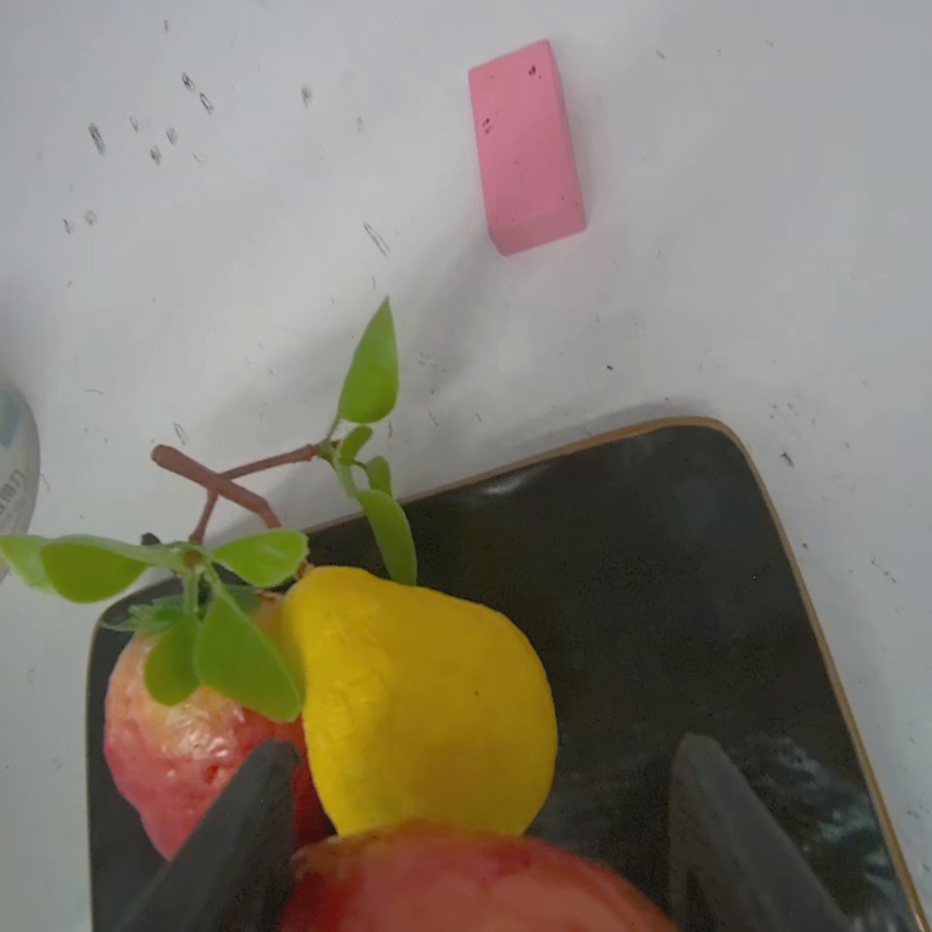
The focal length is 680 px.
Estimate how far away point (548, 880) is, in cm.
7.4
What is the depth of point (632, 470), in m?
0.175
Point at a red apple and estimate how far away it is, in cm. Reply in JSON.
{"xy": [417, 895], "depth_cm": 7.3}
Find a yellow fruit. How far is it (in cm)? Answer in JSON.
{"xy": [431, 713], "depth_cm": 13.1}
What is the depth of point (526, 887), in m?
0.073
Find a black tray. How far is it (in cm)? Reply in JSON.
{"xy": [621, 539], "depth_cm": 17.1}
